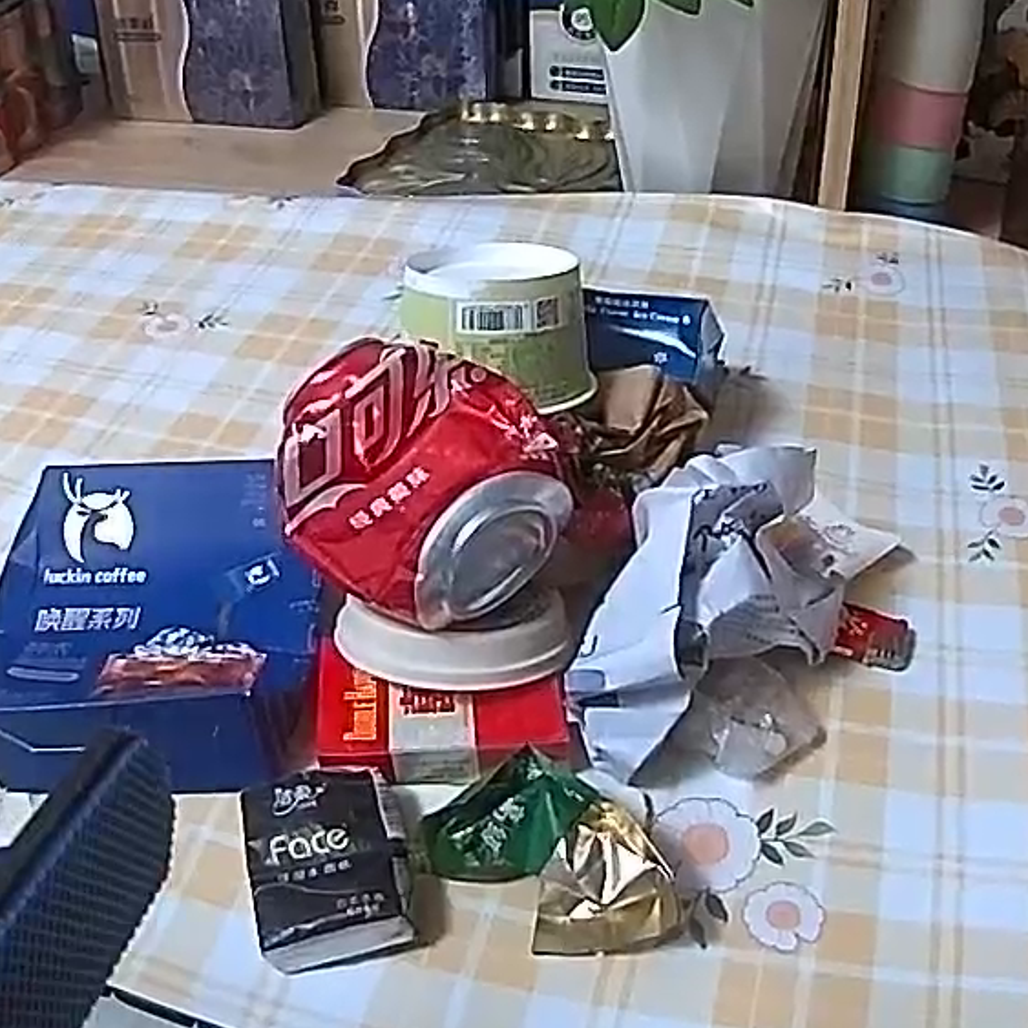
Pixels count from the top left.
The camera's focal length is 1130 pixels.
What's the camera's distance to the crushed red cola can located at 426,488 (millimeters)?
~381 millimeters
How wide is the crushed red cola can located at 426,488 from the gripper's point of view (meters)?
~0.11 meters
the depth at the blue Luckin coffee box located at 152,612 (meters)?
~0.42 meters
